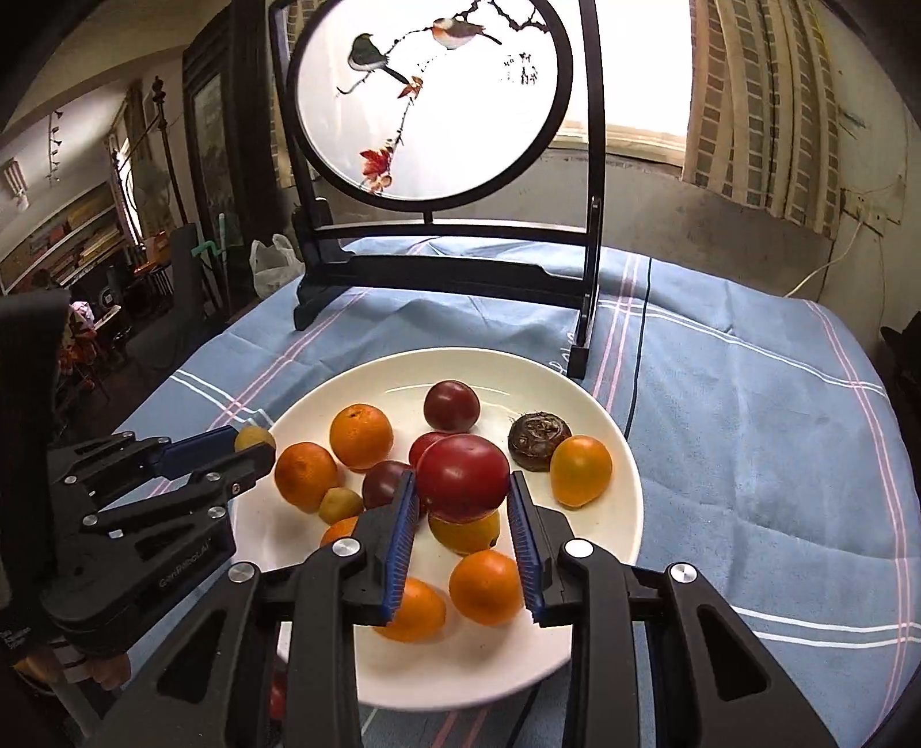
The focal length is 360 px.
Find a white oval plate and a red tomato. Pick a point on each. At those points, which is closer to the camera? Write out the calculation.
White oval plate: pixel (471, 666), depth ≈ 13.4 cm
Red tomato: pixel (461, 476), depth ≈ 10.4 cm
Compare the depths: 10.4 < 13.4
Closer to the camera: red tomato
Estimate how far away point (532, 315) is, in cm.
38.0
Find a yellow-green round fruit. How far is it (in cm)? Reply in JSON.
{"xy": [475, 536], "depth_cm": 17.0}
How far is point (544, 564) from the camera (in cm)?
7.0
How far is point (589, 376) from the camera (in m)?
0.300
